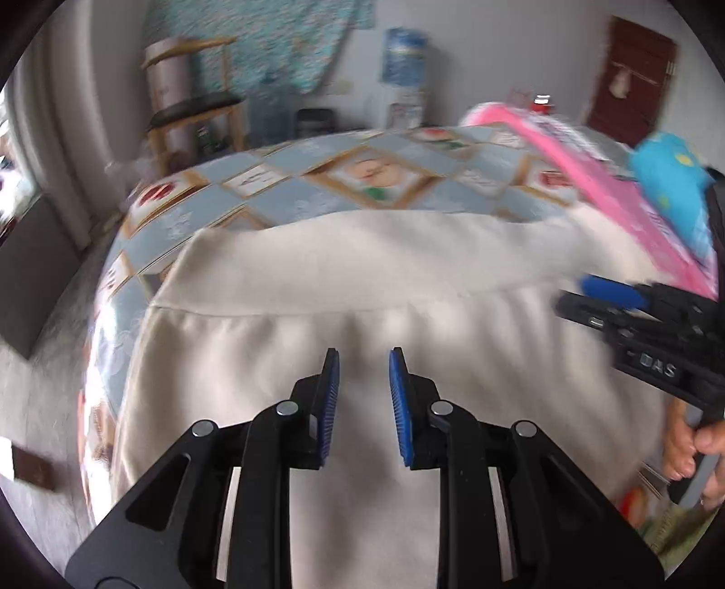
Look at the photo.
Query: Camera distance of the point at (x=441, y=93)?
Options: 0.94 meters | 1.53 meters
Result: 1.53 meters
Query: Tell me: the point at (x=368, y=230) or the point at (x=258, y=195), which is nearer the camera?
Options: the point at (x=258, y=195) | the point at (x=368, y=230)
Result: the point at (x=368, y=230)
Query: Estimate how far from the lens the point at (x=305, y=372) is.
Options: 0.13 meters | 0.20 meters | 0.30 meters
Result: 0.13 meters
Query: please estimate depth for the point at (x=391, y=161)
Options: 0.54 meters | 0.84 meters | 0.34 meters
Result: 0.34 meters
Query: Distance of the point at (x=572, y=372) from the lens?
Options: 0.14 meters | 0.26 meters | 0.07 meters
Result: 0.14 meters
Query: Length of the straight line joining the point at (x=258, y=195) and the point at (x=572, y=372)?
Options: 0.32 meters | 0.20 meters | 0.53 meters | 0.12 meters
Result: 0.32 meters
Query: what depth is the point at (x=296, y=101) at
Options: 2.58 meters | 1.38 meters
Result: 1.38 meters
